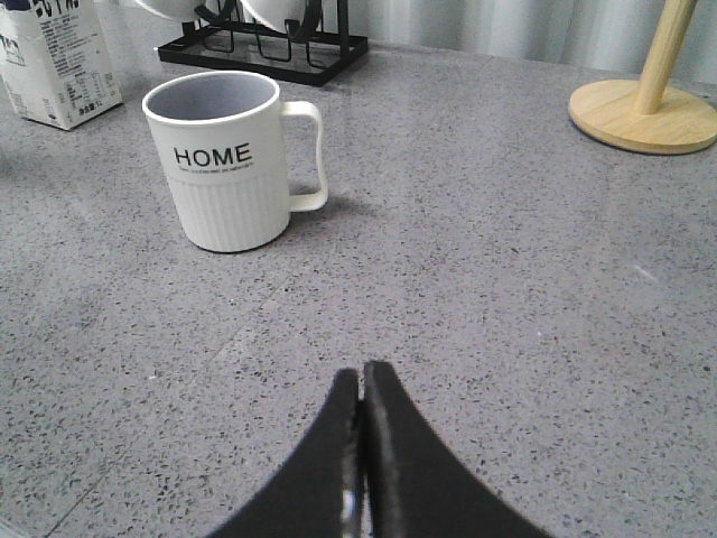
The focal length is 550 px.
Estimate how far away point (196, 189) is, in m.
0.332
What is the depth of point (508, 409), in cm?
27.4
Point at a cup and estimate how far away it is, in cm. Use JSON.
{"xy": [210, 145], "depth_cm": 30.7}
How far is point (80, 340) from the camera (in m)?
0.309
